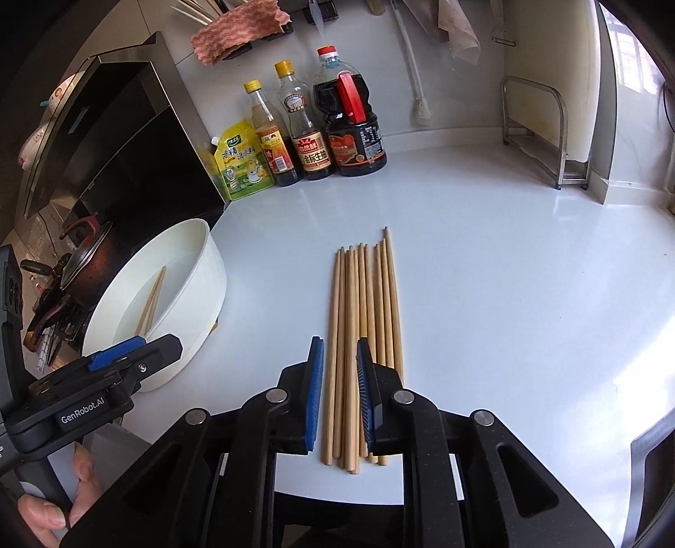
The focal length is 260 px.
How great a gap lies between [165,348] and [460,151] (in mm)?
564

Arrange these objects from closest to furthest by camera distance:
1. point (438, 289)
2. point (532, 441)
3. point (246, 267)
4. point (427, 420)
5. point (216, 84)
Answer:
point (427, 420), point (532, 441), point (438, 289), point (246, 267), point (216, 84)

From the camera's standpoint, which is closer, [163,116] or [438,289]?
[438,289]

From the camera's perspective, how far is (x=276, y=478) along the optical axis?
0.17 meters

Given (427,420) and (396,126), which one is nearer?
(427,420)

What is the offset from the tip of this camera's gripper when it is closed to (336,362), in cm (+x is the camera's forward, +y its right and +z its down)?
(9.3, -0.3, 2.9)

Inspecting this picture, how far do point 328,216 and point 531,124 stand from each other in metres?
0.42

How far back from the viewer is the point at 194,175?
49.4 centimetres

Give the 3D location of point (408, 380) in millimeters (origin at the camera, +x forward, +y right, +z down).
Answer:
(196, 56, 75)

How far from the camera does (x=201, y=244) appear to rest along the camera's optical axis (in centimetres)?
38.7

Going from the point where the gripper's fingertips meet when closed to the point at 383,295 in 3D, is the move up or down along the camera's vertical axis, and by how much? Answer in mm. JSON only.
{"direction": "up", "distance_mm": 29}

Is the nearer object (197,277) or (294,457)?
(294,457)

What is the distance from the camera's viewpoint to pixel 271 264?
0.35 m

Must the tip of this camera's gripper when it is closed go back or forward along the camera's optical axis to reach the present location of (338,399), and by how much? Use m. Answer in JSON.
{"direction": "forward", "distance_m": 0.068}

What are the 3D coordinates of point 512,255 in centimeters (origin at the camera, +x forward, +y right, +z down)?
(24.2, 19.4, -3.6)

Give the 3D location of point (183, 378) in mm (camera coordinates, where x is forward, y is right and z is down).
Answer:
(259, -187, 109)

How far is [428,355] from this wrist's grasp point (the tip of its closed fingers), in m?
0.11

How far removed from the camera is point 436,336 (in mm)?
214

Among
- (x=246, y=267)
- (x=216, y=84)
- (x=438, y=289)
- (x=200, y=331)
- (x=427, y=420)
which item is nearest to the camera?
(x=427, y=420)

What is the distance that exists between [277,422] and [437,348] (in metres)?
0.17

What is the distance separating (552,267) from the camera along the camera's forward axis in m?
0.21

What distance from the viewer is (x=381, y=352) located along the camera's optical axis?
0.704 ft

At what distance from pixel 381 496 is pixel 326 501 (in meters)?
0.04

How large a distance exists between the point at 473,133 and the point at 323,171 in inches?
13.51

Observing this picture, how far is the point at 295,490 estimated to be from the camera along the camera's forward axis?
15.6 cm

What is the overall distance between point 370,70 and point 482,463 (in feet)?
1.90

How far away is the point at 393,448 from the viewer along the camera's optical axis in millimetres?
65
